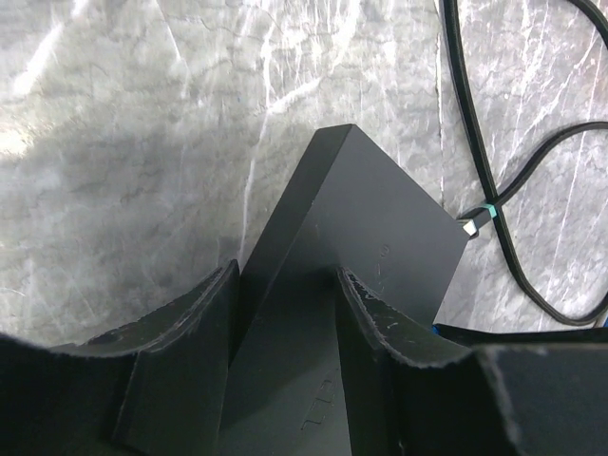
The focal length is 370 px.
From the viewpoint of this photo, the spot at (299, 134) is 16.3 cm away.
The camera sees the spot at (518, 96) at a depth of 25.2 cm.
The spot at (362, 100) appears at a camera distance of 17.9 cm.
Along the viewing axis, the spot at (598, 253) lies beyond the spot at (82, 212) by 24.2 cm.
